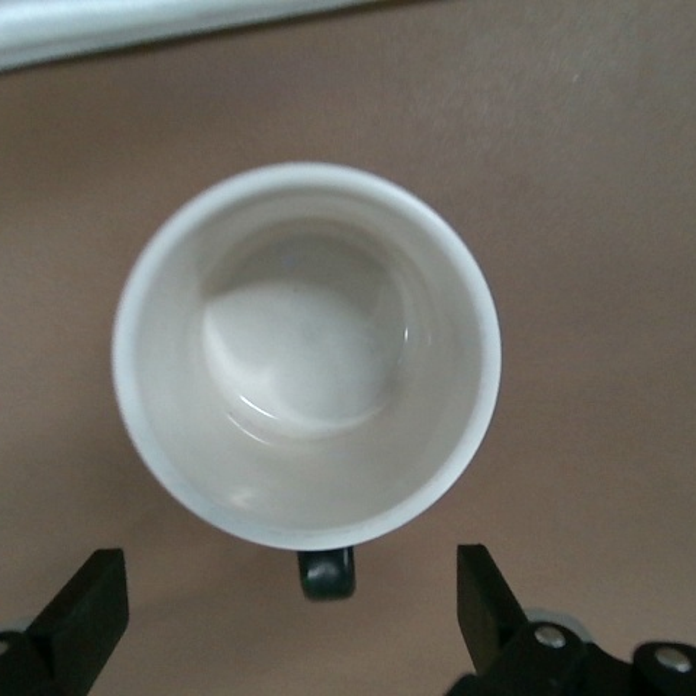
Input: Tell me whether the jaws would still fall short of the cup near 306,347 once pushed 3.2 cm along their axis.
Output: yes
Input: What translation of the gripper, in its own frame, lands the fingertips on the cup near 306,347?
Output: right: 0.2 cm, up: 5.4 cm and forward: 6.0 cm
